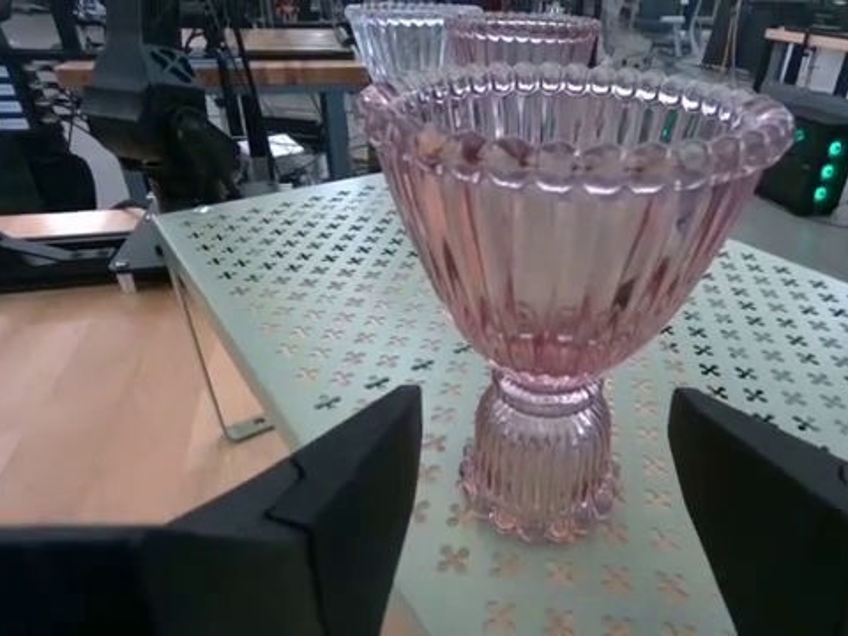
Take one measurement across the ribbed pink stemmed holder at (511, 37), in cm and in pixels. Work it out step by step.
True size ~ 6.2 cm
Opposite edges: (451, 39), (598, 37)
Size in pixels = sqrt((598 - 451)**2 + (39 - 37)**2) = 147 px
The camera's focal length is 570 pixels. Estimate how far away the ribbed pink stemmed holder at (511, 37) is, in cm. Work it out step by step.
Distance = focal length * true size / size in pixels = 570 * 6.2 / 147 = 24.0 cm
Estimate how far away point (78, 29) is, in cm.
158.4
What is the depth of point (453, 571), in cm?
11.7
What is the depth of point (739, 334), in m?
0.201
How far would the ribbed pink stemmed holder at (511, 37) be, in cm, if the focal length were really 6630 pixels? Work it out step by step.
Distance = focal length * true size / size in pixels = 6630 * 6.2 / 147 = 279.6 cm
